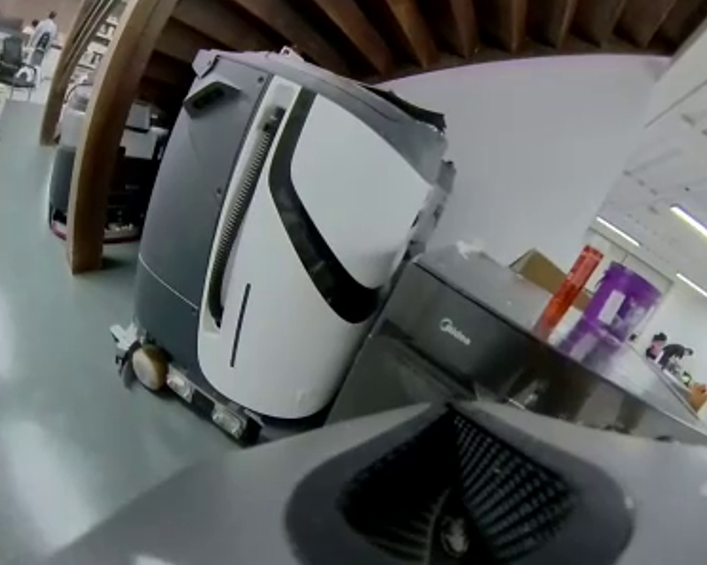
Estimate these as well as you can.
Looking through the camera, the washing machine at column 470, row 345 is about 34.5 centimeters away.
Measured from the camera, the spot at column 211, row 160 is 60.9 centimeters away.
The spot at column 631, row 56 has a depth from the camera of 85.0 centimeters.
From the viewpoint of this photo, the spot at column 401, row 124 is 53.6 centimeters away.
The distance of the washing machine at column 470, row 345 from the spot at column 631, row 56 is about 206.1 centimeters.
